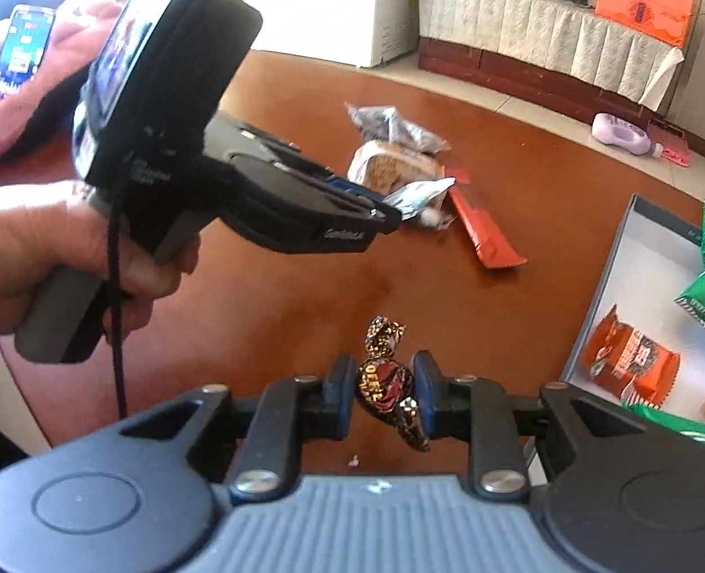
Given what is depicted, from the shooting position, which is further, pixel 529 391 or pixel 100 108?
pixel 529 391

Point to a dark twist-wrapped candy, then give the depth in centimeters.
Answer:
(386, 382), 12.4 centimeters

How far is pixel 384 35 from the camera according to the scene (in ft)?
5.761

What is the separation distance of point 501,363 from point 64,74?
631 mm

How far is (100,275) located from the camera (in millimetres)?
154

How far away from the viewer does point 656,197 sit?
0.368m

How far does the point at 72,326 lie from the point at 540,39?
192.0 cm

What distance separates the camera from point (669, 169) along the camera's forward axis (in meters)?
1.353

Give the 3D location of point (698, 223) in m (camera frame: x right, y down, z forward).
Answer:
(0.377, -0.063, 0.337)

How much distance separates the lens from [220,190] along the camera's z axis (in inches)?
5.93

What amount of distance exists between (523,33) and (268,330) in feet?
6.037

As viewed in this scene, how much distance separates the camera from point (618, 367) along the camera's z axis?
200 mm

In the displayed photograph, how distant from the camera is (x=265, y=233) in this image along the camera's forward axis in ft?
0.523

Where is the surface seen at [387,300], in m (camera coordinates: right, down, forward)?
(0.023, 0.009, 0.270)

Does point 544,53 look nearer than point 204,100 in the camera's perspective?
No

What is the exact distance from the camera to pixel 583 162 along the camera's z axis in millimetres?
407

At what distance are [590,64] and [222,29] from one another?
185.3 centimetres

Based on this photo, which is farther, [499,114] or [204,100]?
[499,114]
